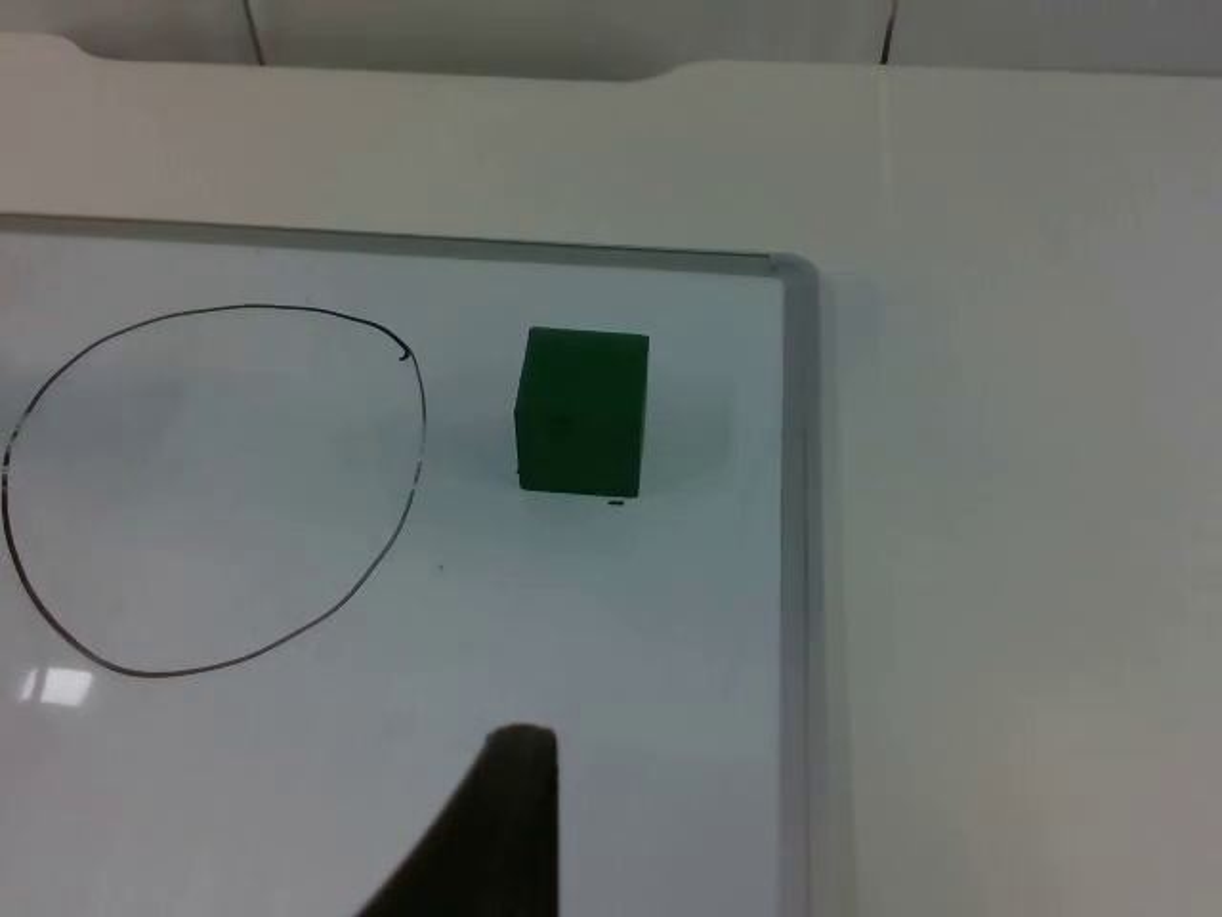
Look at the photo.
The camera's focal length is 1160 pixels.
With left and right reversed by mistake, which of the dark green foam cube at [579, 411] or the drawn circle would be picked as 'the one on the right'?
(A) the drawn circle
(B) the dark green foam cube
(A)
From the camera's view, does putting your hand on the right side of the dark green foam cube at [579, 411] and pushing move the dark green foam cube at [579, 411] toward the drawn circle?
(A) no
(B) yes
(B)
